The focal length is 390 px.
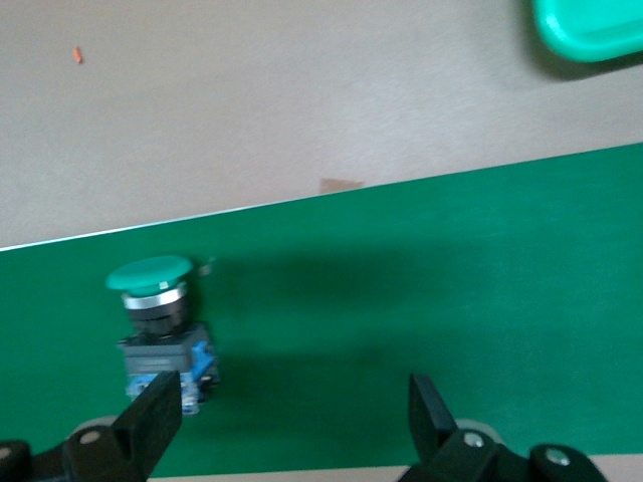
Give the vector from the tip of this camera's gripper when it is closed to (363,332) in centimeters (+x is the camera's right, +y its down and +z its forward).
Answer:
(3.1, -1.3, 3.5)

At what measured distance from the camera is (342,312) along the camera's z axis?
199mm

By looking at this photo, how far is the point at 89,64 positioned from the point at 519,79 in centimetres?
29.3

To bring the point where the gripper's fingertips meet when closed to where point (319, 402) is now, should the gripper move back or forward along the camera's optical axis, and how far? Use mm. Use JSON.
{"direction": "forward", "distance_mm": 43}

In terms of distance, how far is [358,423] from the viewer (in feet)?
0.674

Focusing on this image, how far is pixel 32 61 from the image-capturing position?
28.2 cm

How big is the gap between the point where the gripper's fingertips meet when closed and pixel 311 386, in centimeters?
4.6

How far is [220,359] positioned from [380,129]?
0.566 ft

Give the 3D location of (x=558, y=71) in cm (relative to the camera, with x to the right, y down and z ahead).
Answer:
(14.2, -10.4, 23.4)

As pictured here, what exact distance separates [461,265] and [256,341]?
0.113 m

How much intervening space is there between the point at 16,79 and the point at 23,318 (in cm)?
18.4

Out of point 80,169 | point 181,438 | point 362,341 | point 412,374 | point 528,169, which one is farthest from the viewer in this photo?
point 80,169

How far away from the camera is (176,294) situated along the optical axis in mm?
192

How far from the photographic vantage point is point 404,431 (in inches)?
7.96

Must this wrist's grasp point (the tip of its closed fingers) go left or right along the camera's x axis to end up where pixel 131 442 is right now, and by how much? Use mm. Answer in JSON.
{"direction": "left", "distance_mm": 46}

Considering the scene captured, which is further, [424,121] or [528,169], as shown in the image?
[424,121]

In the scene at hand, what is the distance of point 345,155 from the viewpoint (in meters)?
0.260

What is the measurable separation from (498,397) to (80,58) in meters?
0.346

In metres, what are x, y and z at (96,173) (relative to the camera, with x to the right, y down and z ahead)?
(-0.169, -0.052, 0.287)

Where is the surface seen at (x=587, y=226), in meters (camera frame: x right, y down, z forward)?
(0.122, -0.007, 0.179)

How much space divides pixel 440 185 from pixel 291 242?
7.8 centimetres

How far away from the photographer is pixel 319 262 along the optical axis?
198mm

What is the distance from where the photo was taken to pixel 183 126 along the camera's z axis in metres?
0.273

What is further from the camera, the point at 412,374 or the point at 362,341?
the point at 362,341

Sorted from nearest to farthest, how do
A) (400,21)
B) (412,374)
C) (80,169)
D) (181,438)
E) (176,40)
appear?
(412,374) < (181,438) < (400,21) < (176,40) < (80,169)

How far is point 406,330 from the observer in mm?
196
